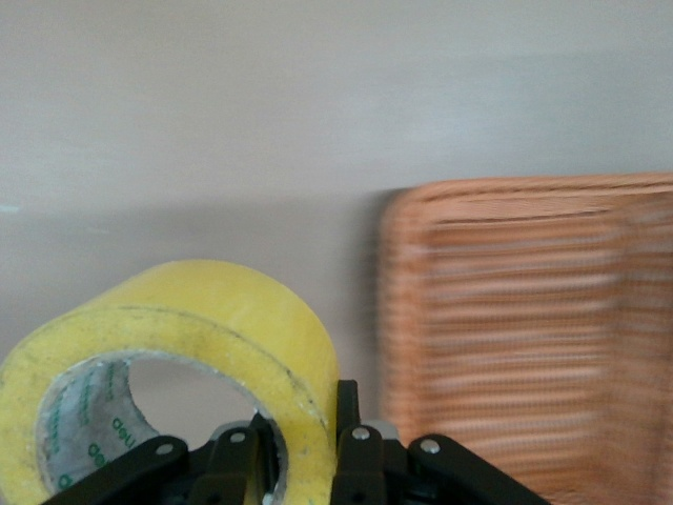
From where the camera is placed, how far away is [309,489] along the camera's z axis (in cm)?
12.2

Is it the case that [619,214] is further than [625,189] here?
Yes

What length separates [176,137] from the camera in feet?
0.957

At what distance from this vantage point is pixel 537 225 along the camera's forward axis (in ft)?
1.052

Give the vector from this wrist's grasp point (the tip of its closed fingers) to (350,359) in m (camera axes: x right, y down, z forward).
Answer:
(0.020, 0.026, 0.169)

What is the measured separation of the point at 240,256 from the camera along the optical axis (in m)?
0.312

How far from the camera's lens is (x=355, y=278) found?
0.320m

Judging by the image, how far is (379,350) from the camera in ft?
1.096

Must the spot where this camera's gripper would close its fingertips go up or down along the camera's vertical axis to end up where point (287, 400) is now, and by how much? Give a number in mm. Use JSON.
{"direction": "up", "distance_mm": 18}

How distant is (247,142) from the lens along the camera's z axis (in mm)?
296

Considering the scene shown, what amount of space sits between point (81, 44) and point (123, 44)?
0.028 metres

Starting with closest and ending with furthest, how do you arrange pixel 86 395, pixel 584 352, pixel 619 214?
pixel 86 395 → pixel 619 214 → pixel 584 352

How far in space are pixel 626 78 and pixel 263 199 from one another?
29.0 cm

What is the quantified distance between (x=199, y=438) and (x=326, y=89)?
11.71 inches

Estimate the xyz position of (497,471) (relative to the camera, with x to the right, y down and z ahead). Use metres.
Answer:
(0.039, 0.053, 0.099)

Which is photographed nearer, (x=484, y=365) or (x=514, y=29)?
(x=514, y=29)

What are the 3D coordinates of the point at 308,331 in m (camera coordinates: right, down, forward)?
(-0.010, 0.027, 0.140)

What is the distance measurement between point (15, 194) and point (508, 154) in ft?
1.208

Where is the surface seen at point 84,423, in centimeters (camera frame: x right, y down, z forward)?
(-8.8, 5.9, 13.9)

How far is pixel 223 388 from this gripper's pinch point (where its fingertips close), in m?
0.195

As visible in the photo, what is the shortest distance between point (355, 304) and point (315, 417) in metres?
0.209

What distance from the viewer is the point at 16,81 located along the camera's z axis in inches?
10.94

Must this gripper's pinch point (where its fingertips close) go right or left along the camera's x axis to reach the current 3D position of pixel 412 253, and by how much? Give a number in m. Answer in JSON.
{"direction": "right", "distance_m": 0.063}

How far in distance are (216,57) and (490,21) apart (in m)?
0.198

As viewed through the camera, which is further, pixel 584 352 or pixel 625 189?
pixel 584 352

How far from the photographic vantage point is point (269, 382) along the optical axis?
4.48 inches

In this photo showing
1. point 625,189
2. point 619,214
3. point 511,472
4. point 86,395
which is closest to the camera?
point 86,395
